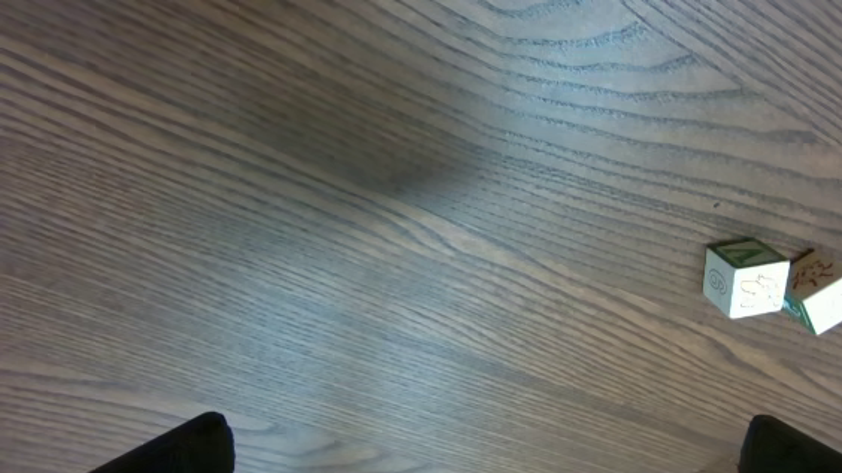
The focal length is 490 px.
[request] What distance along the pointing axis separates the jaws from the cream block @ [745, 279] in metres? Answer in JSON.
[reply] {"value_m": 0.150}
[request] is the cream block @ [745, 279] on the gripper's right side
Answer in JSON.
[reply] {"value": true}
